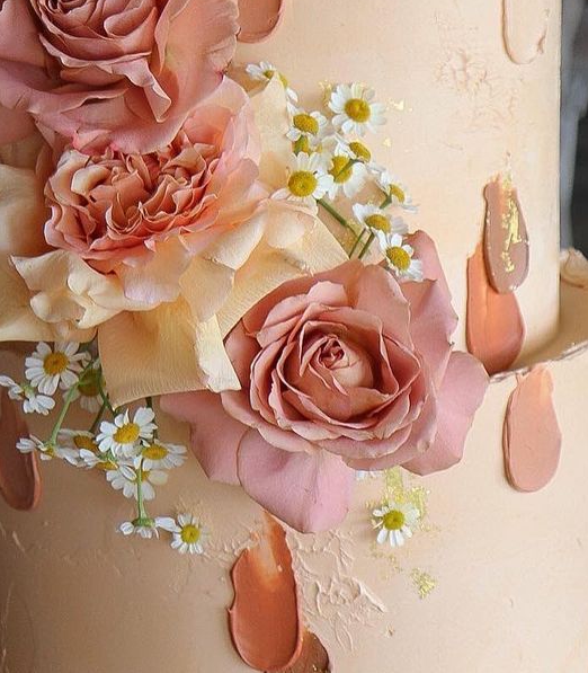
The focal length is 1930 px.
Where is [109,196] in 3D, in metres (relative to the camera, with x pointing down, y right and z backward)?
(-0.05, -0.07, -0.71)

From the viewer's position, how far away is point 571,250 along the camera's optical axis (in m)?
1.00

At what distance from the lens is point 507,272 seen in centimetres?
85

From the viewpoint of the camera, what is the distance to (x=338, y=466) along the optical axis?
768 mm

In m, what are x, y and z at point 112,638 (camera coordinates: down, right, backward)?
(0.13, -0.08, -0.84)

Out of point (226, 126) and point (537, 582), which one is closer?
point (226, 126)

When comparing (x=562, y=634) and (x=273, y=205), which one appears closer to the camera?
(x=273, y=205)

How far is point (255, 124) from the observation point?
0.73m

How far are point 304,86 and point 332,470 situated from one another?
6.1 inches

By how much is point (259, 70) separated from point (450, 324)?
12 centimetres

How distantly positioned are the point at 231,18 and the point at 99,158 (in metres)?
0.07

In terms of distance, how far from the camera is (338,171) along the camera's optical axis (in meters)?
0.75

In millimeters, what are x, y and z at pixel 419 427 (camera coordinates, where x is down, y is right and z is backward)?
(35, 48, -739)

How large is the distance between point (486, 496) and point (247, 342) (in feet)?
0.48

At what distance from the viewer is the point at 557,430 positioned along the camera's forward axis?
0.85 meters

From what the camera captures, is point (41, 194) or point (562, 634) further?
point (562, 634)

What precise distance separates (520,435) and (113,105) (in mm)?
241

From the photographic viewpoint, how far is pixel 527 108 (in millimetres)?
839

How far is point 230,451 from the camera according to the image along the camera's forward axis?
762mm

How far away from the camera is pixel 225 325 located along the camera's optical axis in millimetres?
729

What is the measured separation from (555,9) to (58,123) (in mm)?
262
